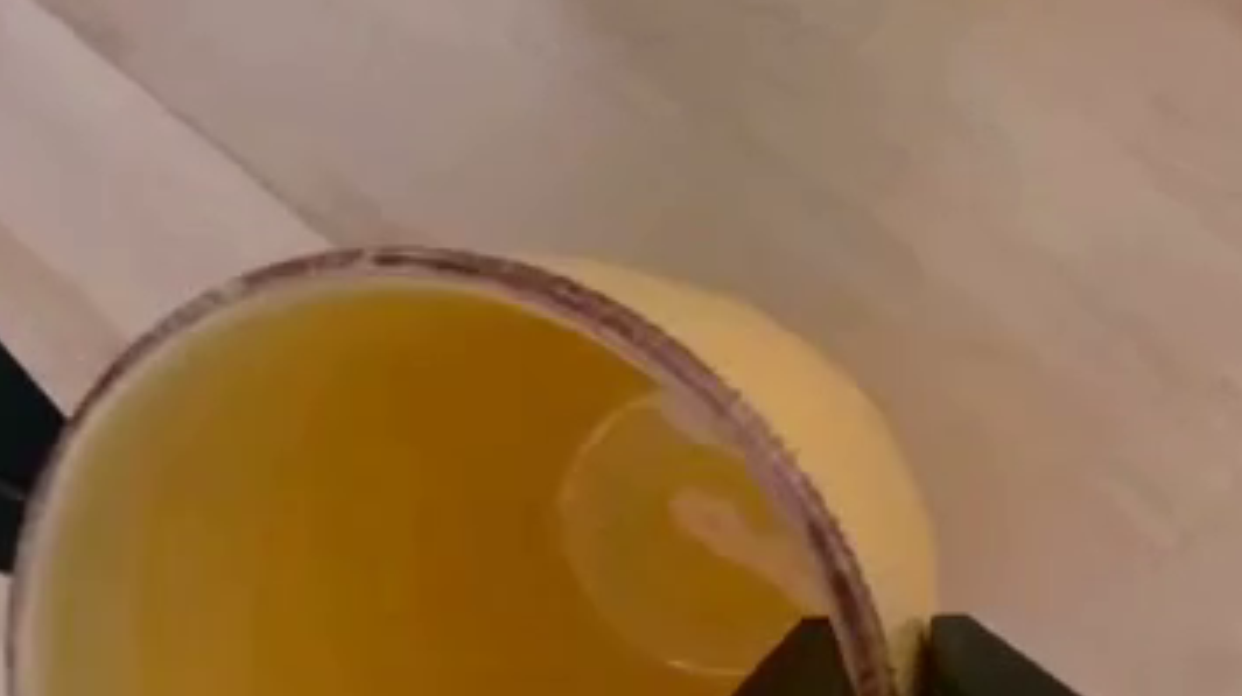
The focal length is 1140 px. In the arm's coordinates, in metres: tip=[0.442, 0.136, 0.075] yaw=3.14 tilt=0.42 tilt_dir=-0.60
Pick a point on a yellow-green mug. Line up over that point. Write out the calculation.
Yellow-green mug: pixel (463, 491)
Where the gripper would land: (1030, 516)
Offset right in the image: about -0.074 m
Offset up in the image: about 0.008 m
Image right, in the arm's axes = (cos(yaw), sin(yaw)) = (cos(3.14), sin(3.14)) = (-1.000, 0.002)
Image up, in the arm's axes = (-sin(yaw), cos(yaw)) = (-0.002, -1.000)
Move = offset right * image right + offset up * image up = -0.074 * (-1.000, 0.002) + 0.008 * (-0.002, -1.000) = (0.074, -0.008) m
Target = tip + move = (0.442, 0.136) + (0.074, -0.008) = (0.516, 0.128) m
Distance to move = sqrt(0.074^2 + (-0.008)^2) = 0.074 m
Lined up already (within 0.02 m)? 0.074 >= 0.02, so no
